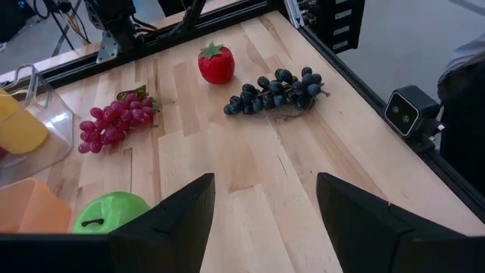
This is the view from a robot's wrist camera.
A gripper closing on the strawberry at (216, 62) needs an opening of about 6.5 cm.
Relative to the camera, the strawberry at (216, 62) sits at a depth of 41.0 cm.
